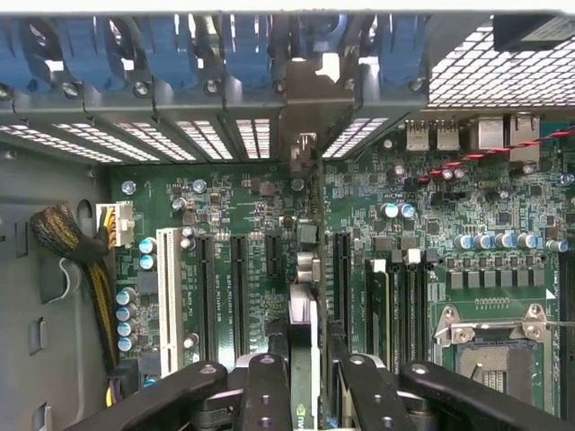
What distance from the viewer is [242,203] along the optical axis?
21.2 centimetres

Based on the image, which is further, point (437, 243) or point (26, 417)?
point (437, 243)

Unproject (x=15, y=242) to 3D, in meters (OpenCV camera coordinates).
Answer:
(-0.108, 0.009, 0.140)

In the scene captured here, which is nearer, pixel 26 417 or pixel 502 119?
pixel 26 417

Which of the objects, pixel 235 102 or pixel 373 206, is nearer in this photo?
pixel 235 102

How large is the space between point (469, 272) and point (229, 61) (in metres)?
0.191

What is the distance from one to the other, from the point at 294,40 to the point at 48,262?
144 mm

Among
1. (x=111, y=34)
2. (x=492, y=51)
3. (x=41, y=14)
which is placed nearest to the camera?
(x=41, y=14)

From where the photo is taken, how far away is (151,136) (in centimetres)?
13.7

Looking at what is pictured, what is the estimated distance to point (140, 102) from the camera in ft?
0.337

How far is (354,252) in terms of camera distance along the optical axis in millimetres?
215

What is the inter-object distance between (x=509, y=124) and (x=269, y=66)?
0.157 m

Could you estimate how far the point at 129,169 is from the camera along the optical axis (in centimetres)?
20.9

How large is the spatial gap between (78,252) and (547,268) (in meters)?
0.263

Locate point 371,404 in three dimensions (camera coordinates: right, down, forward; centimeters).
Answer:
(1.9, 4.2, 8.0)

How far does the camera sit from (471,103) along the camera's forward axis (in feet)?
0.565

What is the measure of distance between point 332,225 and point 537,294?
0.450 ft

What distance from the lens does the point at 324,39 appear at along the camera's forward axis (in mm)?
96

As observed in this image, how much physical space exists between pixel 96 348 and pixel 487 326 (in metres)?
0.230

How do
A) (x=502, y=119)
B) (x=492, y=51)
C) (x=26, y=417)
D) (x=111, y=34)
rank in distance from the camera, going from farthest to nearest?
(x=502, y=119) > (x=26, y=417) > (x=492, y=51) > (x=111, y=34)

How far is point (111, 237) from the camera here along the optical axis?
0.596 ft

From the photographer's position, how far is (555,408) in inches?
8.73

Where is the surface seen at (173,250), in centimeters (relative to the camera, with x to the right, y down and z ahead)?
(-6.3, 1.7, 19.9)
